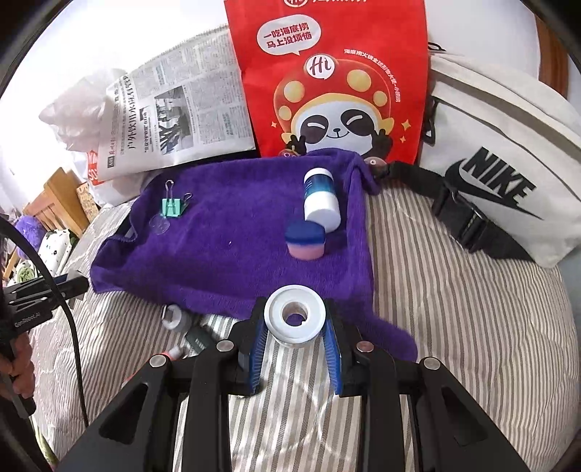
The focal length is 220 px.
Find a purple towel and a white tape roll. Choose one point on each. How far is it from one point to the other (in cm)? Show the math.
Purple towel: at (220, 256), depth ≈ 23.2 cm
White tape roll: at (289, 300), depth ≈ 11.0 cm
Gap in the image plane ≈ 7.9 cm
Depth gap = 23.2 − 11.0 = 12.2 cm
Total distance = √(gap in the image plane² + depth gap²) = √(7.9² + 12.2²) = 14.5 cm
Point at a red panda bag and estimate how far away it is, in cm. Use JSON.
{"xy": [333, 74], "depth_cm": 19.9}
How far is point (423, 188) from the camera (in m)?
0.252
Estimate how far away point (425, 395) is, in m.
0.049
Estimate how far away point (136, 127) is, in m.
0.260
